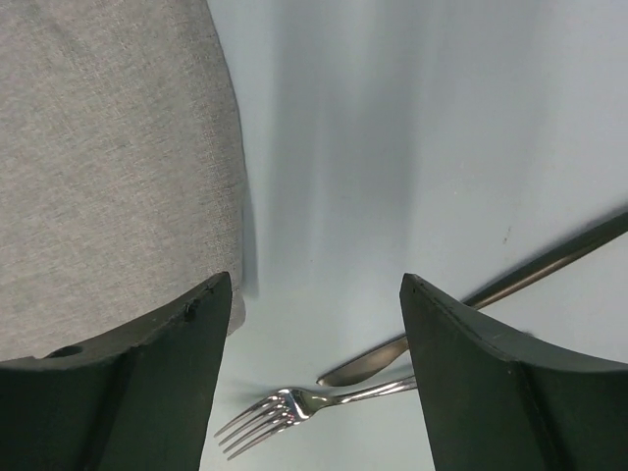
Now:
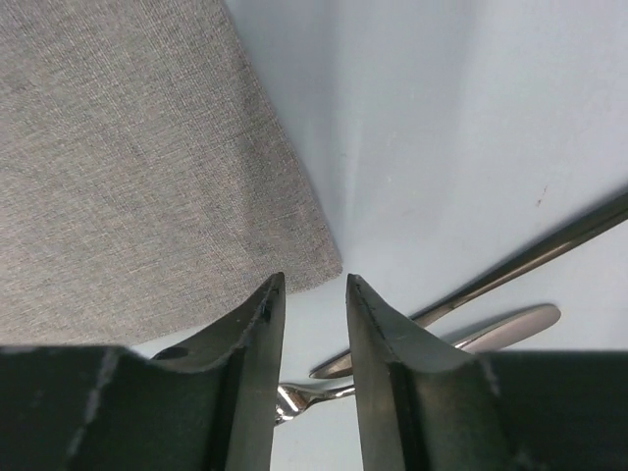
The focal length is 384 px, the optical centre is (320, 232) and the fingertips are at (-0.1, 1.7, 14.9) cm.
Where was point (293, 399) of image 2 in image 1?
[299, 404]
